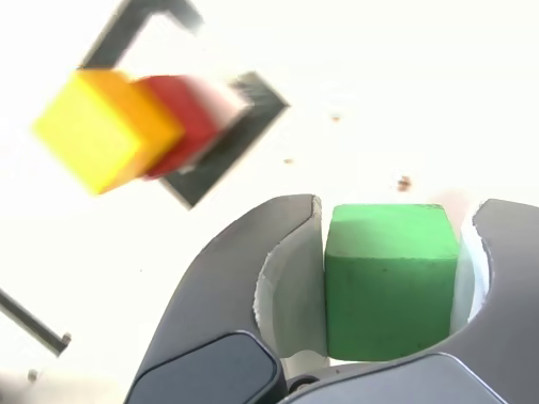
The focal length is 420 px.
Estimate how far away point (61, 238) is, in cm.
30.0
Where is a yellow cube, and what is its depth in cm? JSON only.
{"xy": [105, 125], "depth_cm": 17.9}
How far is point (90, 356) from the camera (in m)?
0.34
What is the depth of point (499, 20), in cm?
21.1
